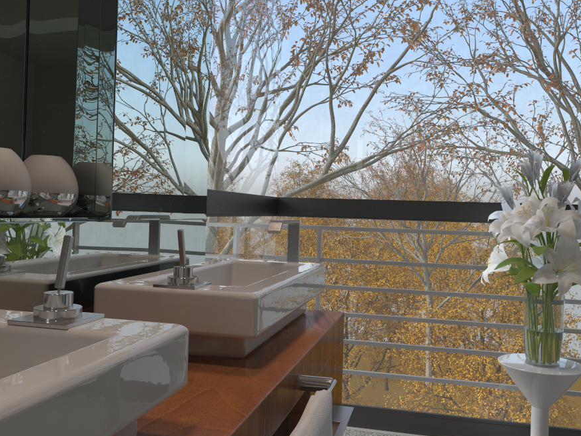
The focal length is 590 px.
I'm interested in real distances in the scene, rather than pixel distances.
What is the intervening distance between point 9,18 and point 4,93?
173mm

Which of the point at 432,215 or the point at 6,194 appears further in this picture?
the point at 432,215

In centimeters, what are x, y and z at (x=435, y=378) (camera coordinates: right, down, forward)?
(156, 172, 638)

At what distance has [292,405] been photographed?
1.18 m

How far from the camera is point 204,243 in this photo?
76.1 inches

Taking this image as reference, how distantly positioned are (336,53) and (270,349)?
1501 centimetres

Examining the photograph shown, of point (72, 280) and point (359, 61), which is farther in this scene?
point (359, 61)

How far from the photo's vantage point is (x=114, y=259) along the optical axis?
1391mm

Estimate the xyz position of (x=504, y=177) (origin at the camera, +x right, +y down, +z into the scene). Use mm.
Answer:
(1562, -295, 4330)

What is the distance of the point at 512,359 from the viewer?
2264mm

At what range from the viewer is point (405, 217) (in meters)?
2.76

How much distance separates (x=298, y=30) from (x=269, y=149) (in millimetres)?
10045

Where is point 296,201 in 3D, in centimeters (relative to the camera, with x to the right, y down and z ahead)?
(3, -8, 288)

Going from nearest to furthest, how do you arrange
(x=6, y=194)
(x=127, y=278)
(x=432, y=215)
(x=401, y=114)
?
(x=6, y=194), (x=127, y=278), (x=432, y=215), (x=401, y=114)

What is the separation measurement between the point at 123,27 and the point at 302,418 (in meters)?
0.95

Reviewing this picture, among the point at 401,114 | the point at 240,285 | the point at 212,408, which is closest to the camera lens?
the point at 212,408

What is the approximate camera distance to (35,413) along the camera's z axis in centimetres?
50

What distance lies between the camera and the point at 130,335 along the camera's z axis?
2.42ft

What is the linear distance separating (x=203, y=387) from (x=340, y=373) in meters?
0.86

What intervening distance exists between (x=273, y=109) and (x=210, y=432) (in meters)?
4.12

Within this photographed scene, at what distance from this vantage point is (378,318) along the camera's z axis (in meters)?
6.66

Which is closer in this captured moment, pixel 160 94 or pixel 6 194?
pixel 6 194

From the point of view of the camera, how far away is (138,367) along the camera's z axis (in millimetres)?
676
